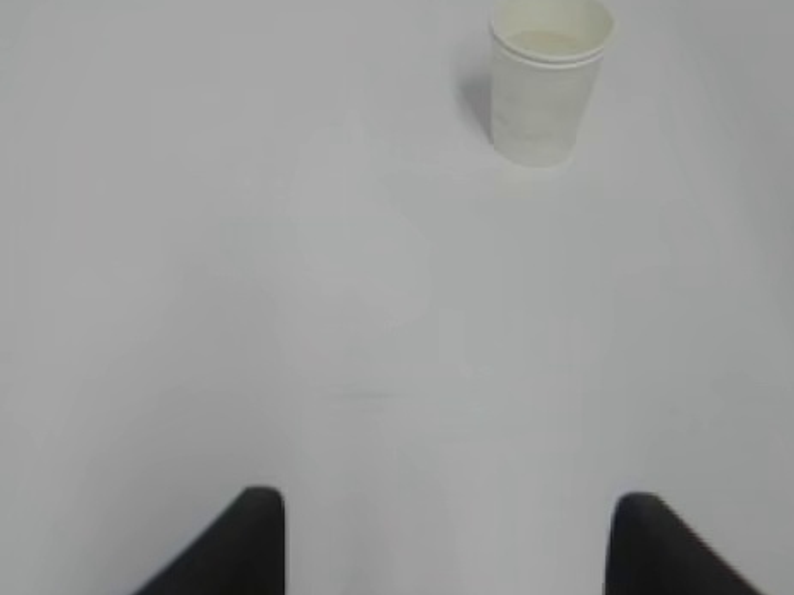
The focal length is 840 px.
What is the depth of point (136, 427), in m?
0.394
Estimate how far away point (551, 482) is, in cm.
38.5
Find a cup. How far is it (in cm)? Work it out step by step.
Location: (551, 28)
Endpoints: (493, 57), (592, 90)
Apparent span = √((592 - 493)² + (90 - 57)²) = 104 px
Actual span ≈ 5.8 cm
Distance from the camera = focal length · actual span / apparent span = 840 · 5.8 / 104 = 46.8 cm
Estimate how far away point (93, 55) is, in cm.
57.0
